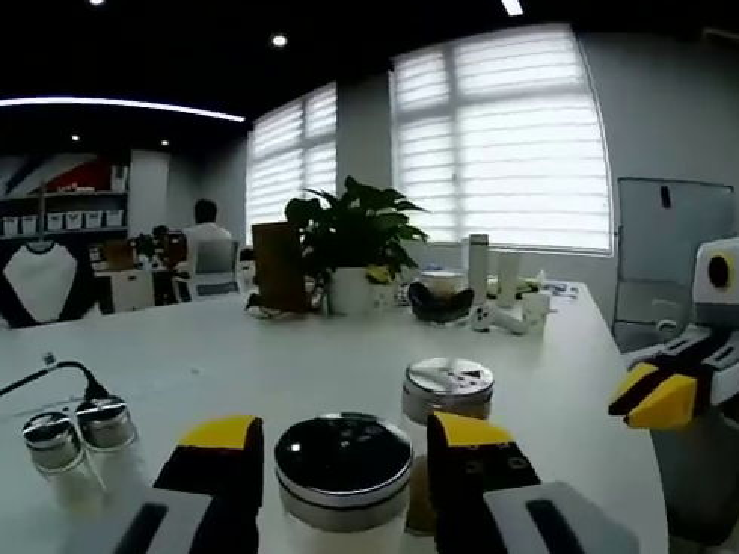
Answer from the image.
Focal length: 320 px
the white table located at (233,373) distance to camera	432 millimeters
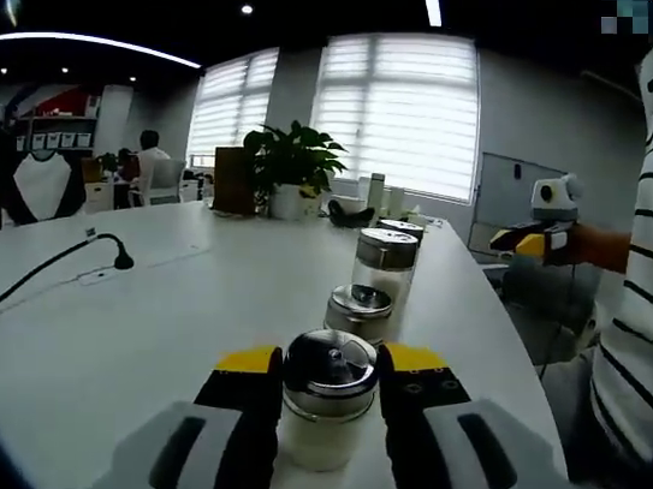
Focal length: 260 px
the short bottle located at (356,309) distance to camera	152 millimeters
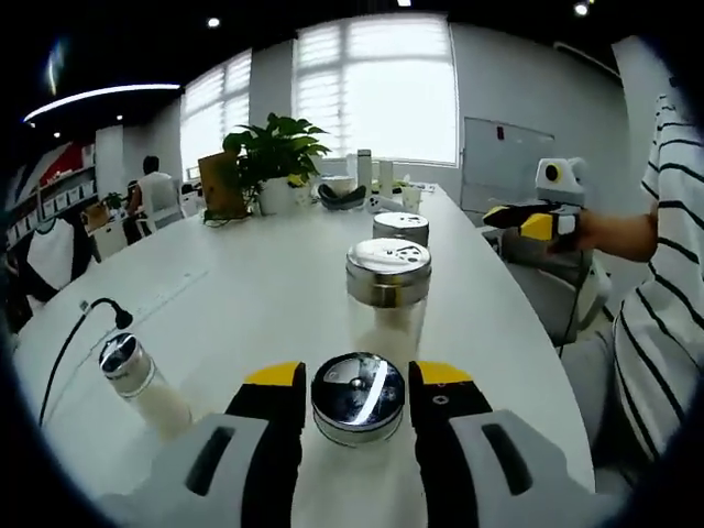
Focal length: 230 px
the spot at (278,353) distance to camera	213 millimeters
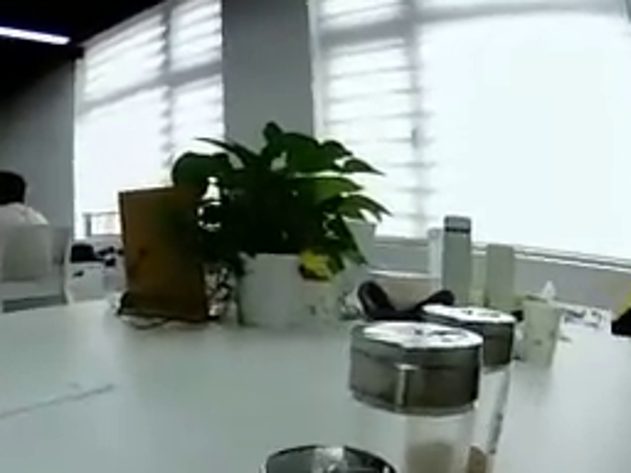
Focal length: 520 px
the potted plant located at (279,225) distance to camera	906 millimeters
